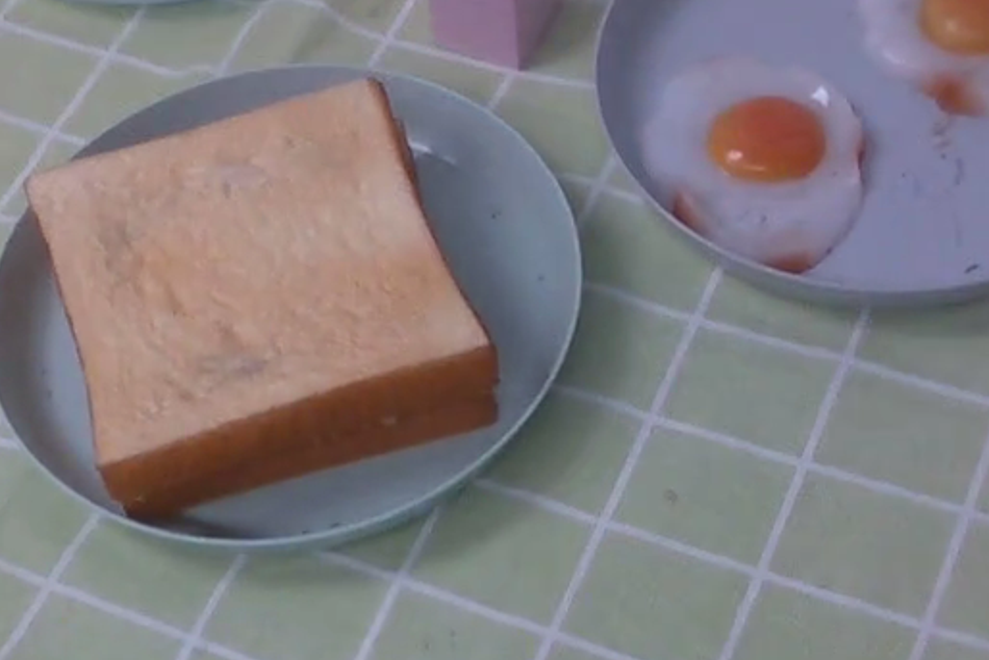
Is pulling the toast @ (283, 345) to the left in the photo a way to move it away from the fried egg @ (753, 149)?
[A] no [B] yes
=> B
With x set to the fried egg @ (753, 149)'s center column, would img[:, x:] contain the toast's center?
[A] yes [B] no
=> B
